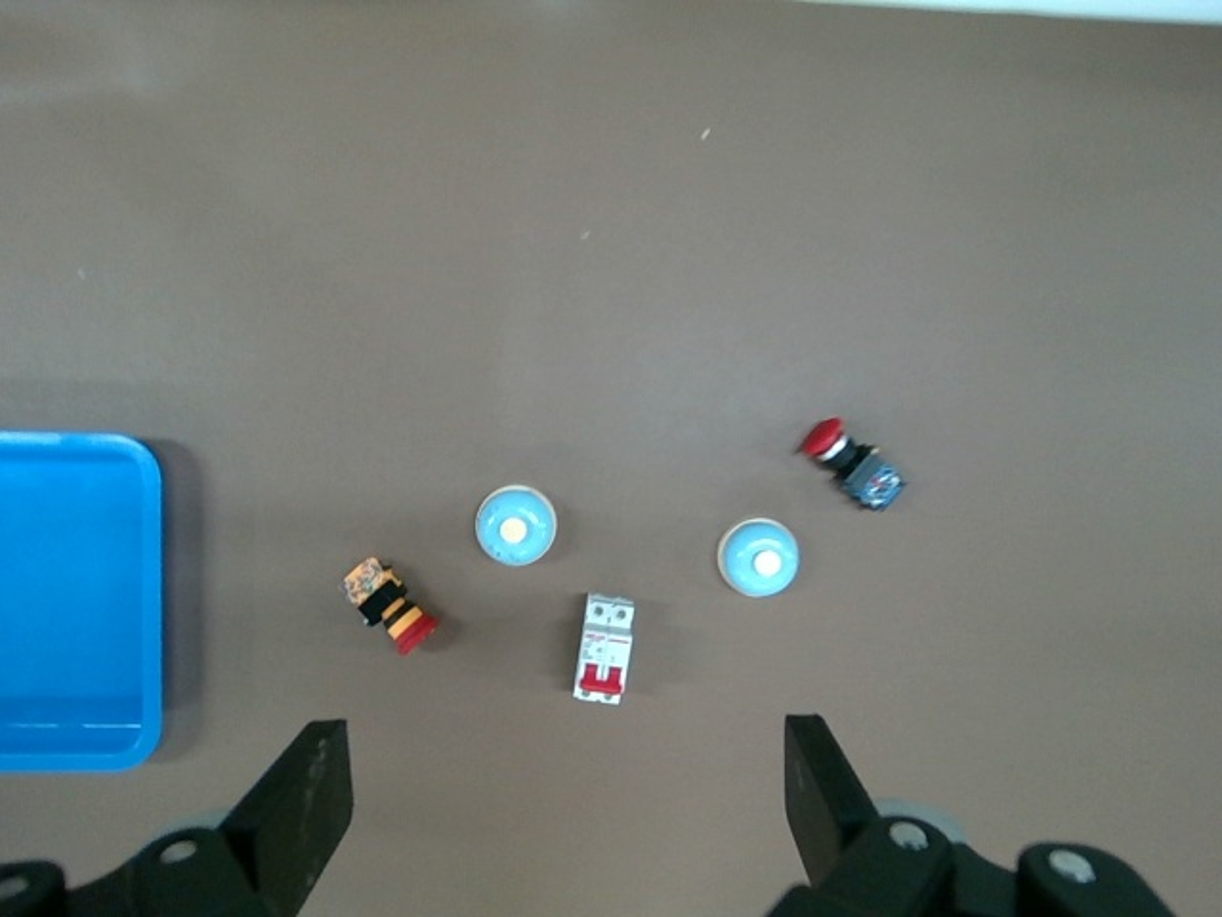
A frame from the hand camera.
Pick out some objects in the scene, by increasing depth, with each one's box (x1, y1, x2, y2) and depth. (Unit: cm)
blue round disc: [475, 485, 556, 565], 56.1 cm
blue round disc: [718, 518, 800, 598], 56.9 cm
orange black toy figure: [342, 558, 437, 655], 57.2 cm
blue plastic tray: [0, 432, 162, 772], 58.9 cm

